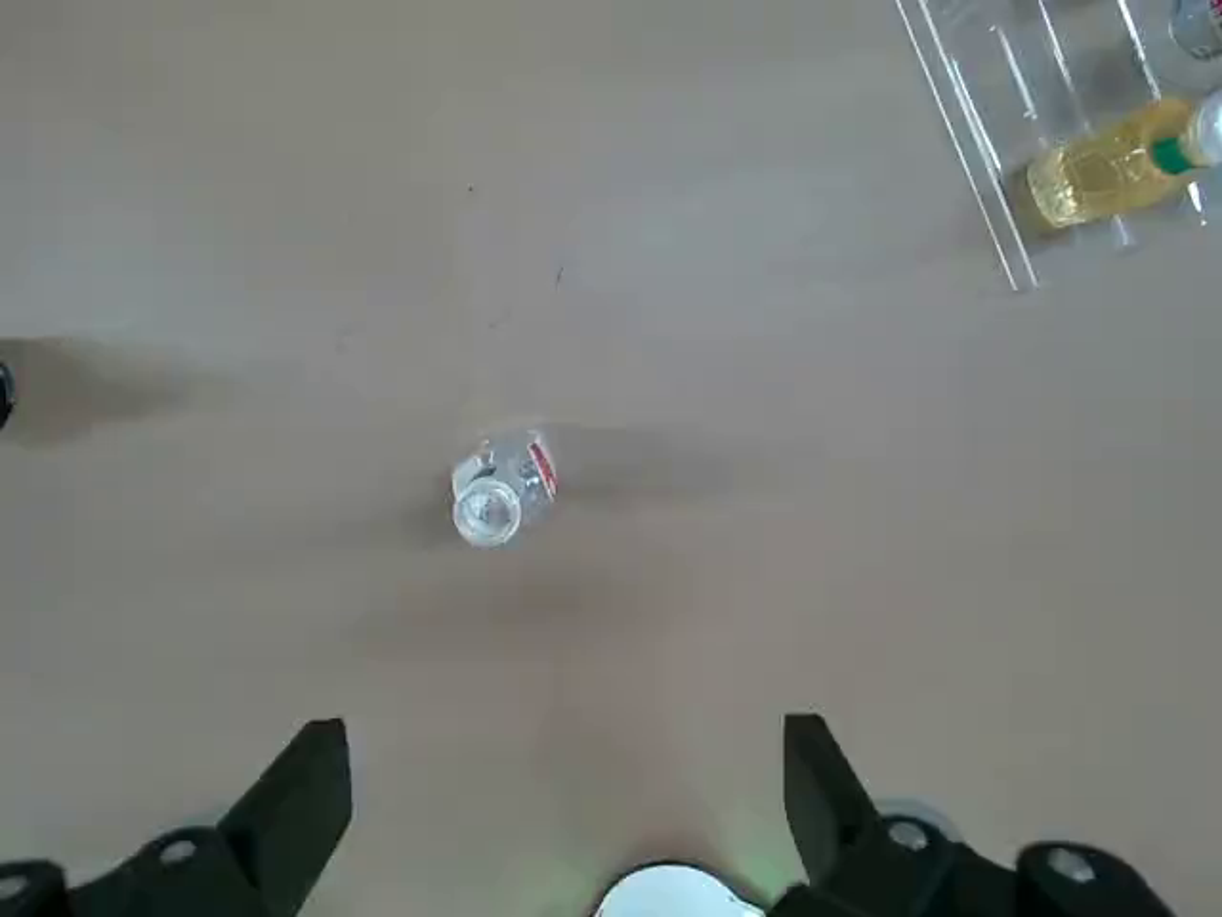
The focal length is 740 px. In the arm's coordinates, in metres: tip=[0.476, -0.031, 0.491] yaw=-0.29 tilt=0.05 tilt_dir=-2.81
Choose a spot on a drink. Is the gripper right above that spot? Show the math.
Drink: at (503, 482)
Where the gripper would land: (627, 444)
Error right in the picture ~ -0.073 m
Error up in the picture ~ -0.002 m
Picture right, in the arm's axes = (cos(yaw), sin(yaw)) = (cos(-0.29), sin(-0.29)) = (0.958, -0.286)
Picture up, in the arm's axes = (-sin(yaw), cos(yaw)) = (0.286, 0.958)
Move = error right * picture right + error up * picture up = -0.073 * (0.958, -0.286) + (-0.002) * (0.286, 0.958) = (-0.071, 0.019) m
New position = tip + move = (0.476, -0.031) + (-0.071, 0.019) = (0.405, -0.012) m
Distance to move = sqrt((-0.071)**2 + 0.019**2) = 0.073 m
Lined up (within 0.02 m)? 0.073 >= 0.02, so no
